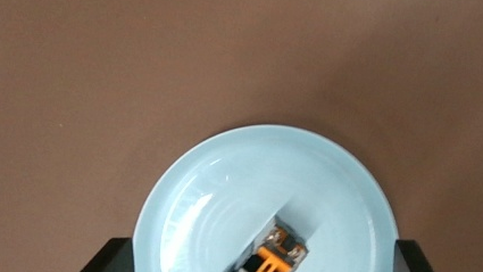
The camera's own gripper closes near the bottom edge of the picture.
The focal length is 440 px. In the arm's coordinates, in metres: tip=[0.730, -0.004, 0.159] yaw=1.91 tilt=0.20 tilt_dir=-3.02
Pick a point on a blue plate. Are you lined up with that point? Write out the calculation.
Blue plate: at (249, 174)
Where the gripper would land: (269, 207)
Error right in the image ≈ -0.015 m
Error up in the image ≈ 0.024 m
Image right, in the arm's axes = (cos(yaw), sin(yaw)) = (cos(1.91), sin(1.91)) = (-0.333, 0.943)
Image up, in the arm's axes = (-sin(yaw), cos(yaw)) = (-0.943, -0.333)
Move = error right * image right + error up * image up = -0.015 * (-0.333, 0.943) + 0.024 * (-0.943, -0.333) = (-0.018, -0.022) m
Target = tip + move = (0.730, -0.004) + (-0.018, -0.022) = (0.712, -0.026) m
Length of the move = sqrt((-0.018)^2 + (-0.022)^2) = 0.028 m
Lined up (within 0.02 m)? 0.028 >= 0.02, so no
